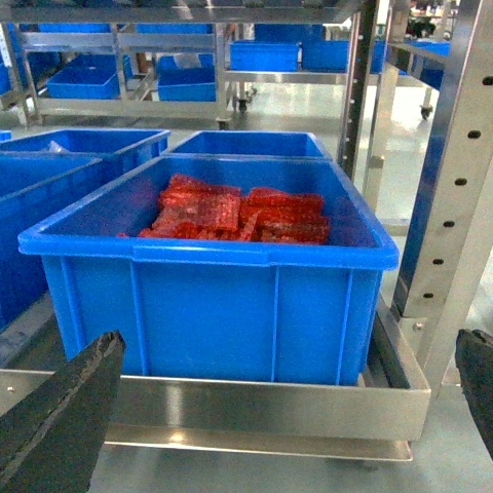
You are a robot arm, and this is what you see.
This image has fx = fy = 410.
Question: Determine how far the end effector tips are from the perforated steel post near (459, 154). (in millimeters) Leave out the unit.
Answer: 404

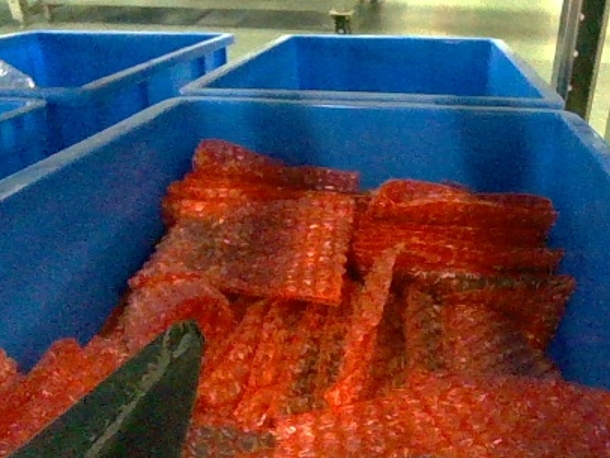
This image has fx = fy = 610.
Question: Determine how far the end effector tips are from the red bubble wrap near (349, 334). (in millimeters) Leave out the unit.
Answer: 241

